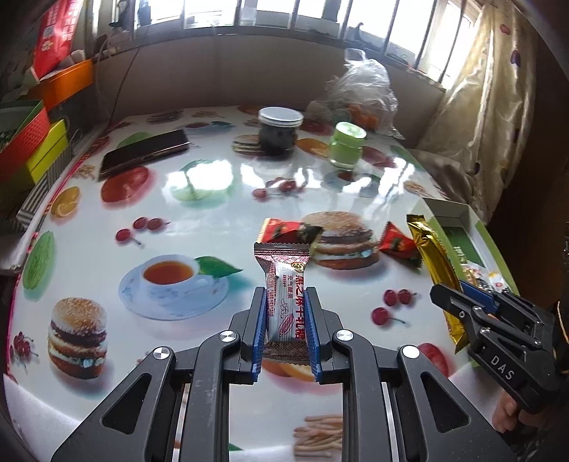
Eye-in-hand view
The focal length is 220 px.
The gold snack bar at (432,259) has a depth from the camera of 15.3 cm.
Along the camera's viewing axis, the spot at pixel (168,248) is 19.8 cm out.
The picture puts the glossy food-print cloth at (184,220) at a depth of 22.3 cm.
